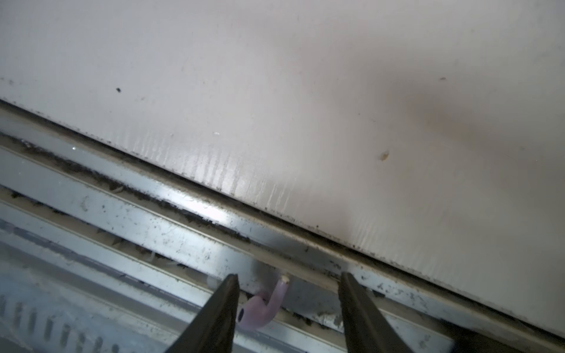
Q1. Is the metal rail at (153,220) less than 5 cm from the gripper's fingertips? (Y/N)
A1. N

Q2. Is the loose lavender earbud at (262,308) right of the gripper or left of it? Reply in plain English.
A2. To bring the tool in line with the loose lavender earbud at (262,308), nudge it left.

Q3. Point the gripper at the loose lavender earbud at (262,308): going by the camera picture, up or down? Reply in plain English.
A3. For pointing at the loose lavender earbud at (262,308), the required shift in the wrist image is down.

